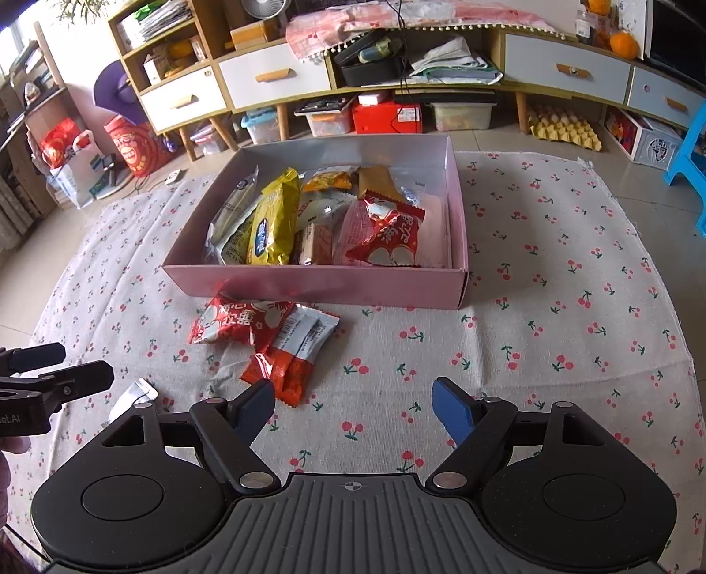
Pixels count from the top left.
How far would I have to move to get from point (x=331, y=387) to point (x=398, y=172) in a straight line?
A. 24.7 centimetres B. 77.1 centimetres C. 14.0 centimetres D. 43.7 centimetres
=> A
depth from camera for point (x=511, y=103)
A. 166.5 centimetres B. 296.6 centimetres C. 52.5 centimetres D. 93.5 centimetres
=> D
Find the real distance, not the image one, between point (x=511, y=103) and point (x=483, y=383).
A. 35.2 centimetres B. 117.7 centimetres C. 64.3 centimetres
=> B
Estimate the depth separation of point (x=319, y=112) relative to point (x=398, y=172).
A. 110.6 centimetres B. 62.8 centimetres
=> B
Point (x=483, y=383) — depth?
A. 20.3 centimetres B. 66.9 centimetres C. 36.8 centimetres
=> A
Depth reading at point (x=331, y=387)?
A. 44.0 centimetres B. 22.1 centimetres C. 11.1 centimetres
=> B
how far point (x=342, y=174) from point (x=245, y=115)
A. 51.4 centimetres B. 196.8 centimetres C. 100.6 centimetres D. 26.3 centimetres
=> C
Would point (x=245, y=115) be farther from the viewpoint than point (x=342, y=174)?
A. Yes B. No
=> A
